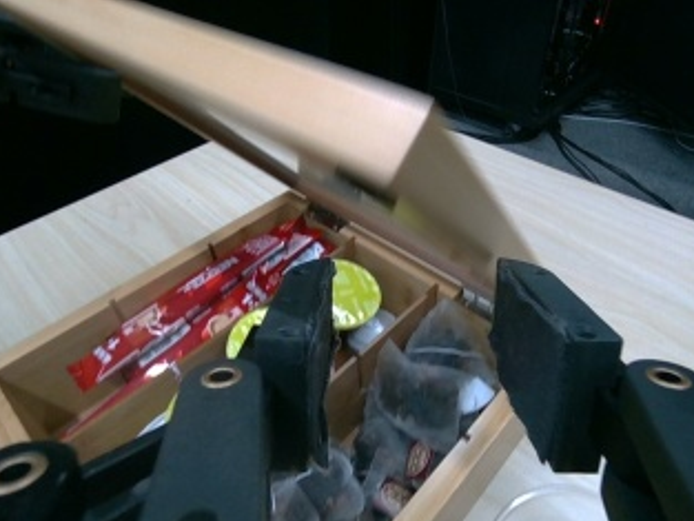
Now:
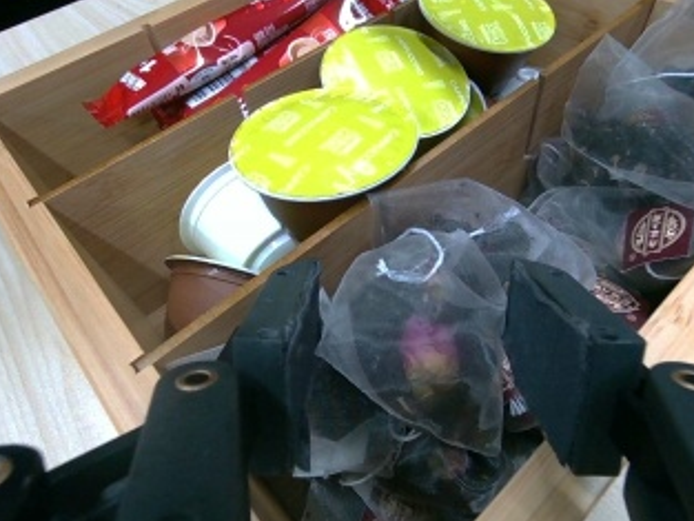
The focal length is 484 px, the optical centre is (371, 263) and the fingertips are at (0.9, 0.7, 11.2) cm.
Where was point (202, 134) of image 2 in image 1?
[149, 396]
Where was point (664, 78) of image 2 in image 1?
[435, 351]
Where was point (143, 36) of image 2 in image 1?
[109, 309]
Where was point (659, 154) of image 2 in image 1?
[423, 408]
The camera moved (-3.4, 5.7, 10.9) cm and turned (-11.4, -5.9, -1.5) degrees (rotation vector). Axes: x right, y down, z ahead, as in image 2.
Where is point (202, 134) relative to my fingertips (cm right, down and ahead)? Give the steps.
In image 1: (149, 396)
Lens distortion: small
Corrected for the turn = (149, 396) rotated by (11.4, 5.9, 1.5) degrees = (211, 289)
Shift in y = 289 − 134 = 155 px
Pixels from centre = 289 − 263 = 26 px
Depth = (focal length × move down − pixels from centre × move ahead) / shift = (484 × 5.7 − 26 × 10.9) / 155 = (2758.8 − 283.4) / 155 = 2475.4 / 155 = 16.0 cm
Right of the camera = (x − centre x) × depth / focal length = (202 − 371) × 16.0 / 484 = -5.6 cm
Down from the camera = (y − centre y) × depth / focal length = (134 − 263) × 16.0 / 484 = -4.3 cm
Offset = (right, down, depth) − fingertips = (-5.6, -4.3, 16.0) − (0.9, 0.7, 11.2) = (-6.5, -5.0, 4.8) cm
Between the fingers? no
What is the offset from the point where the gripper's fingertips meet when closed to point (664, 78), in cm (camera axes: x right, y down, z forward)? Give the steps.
In image 1: (435, 351)
Lens distortion: small
Corrected for the turn = (435, 351) rotated by (11.4, 5.9, 1.5) degrees = (484, 257)
Shift in x = 484 − 664 = -180 px
Pixels from centre = 484 − 371 = 113 px
Depth = (focal length × move right − pixels from centre × move ahead) / shift = (484 × (-3.4) − 113 × 10.9) / (-180) = (-1645.6 − 1231.7) / (-180) = -2877.3 / (-180) = 16.0 cm
Right of the camera = (x − centre x) × depth / focal length = (664 − 371) × 16.0 / 484 = 9.7 cm
Down from the camera = (y − centre y) × depth / focal length = (78 − 263) × 16.0 / 484 = -6.1 cm
Offset = (right, down, depth) − fingertips = (9.7, -6.1, 16.0) − (0.9, 0.7, 11.2) = (8.8, -6.8, 4.8) cm
Between the fingers? no
